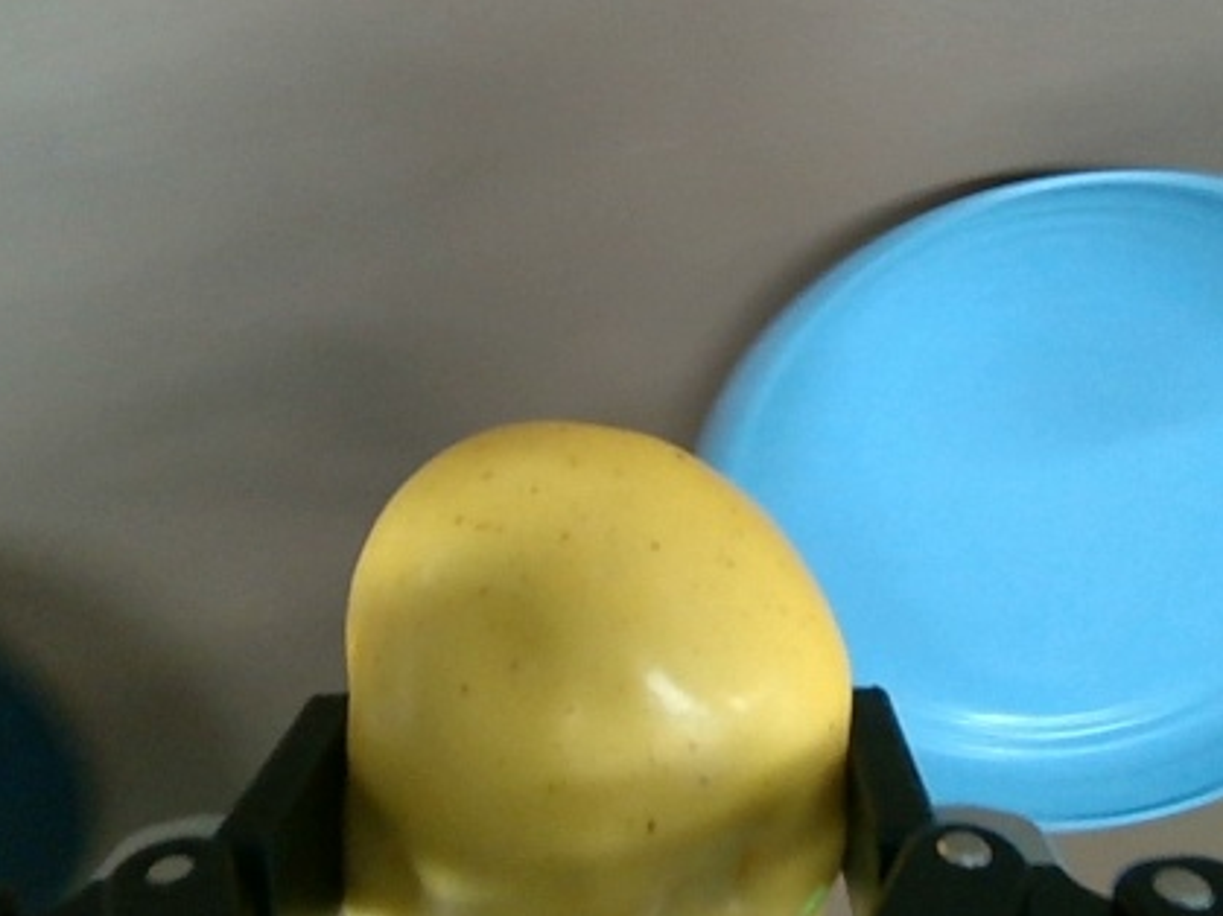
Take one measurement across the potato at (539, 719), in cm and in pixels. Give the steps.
Physical span ≈ 6.1 cm
Endpoints: (348, 719), (847, 719)
Apparent span = 847 − 348 = 499 px
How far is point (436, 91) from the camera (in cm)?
28.8
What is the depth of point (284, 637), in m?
0.352
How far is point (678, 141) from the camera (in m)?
0.289
